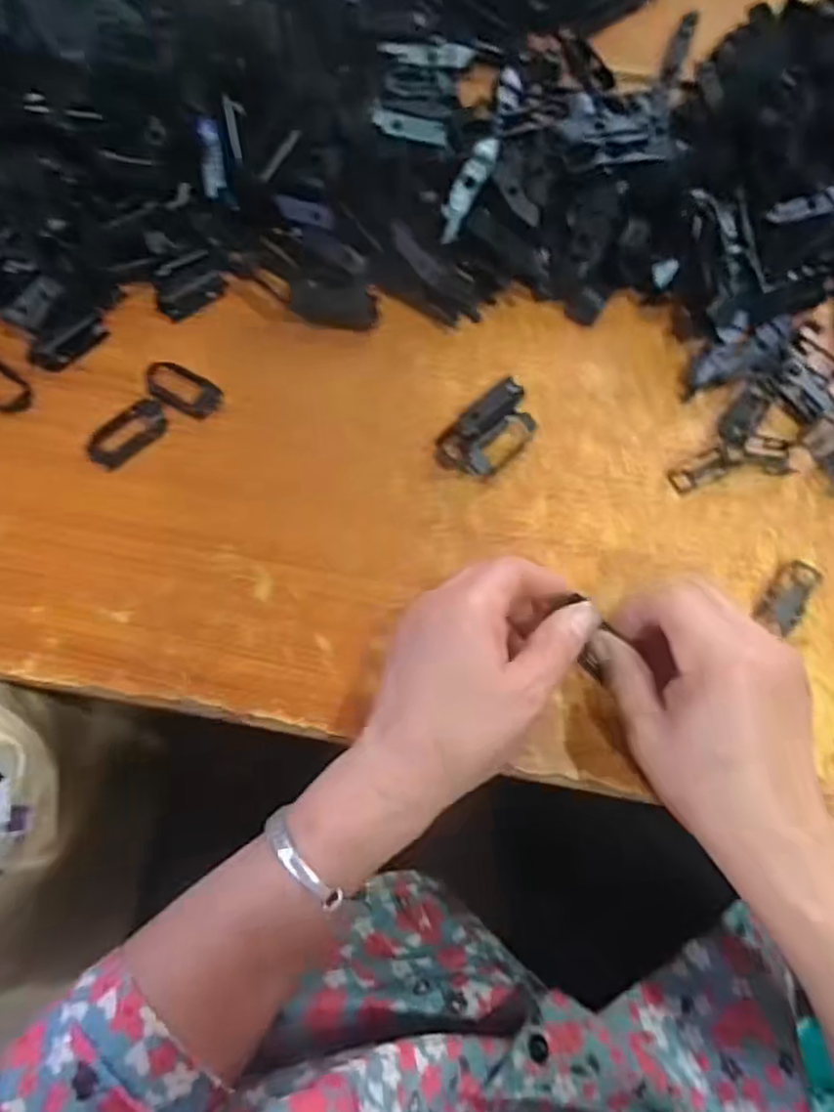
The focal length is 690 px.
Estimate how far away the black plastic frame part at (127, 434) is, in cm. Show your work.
Endpoints: (90, 461), (163, 407)
Real size ≈ 5.3 cm
Apparent size = √((163 − 90)² + (461 − 407)²) = 91 px
Depth = focal length × real size ÷ apparent size = 690 × 5.3 ÷ 91 = 40.2 cm
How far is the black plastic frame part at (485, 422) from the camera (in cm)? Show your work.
Endpoints: (439, 463), (523, 387)
Real size ≈ 6.6 cm
Apparent size = √((523 − 439)² + (463 − 387)²) = 113 px
Depth = focal length × real size ÷ apparent size = 690 × 6.6 ÷ 113 = 40.3 cm
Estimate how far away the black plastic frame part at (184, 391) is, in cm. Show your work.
Endpoints: (145, 371), (220, 409)
Real size ≈ 5.0 cm
Apparent size = √((220 − 145)² + (409 − 371)²) = 84 px
Depth = focal length × real size ÷ apparent size = 690 × 5.0 ÷ 84 = 41.1 cm
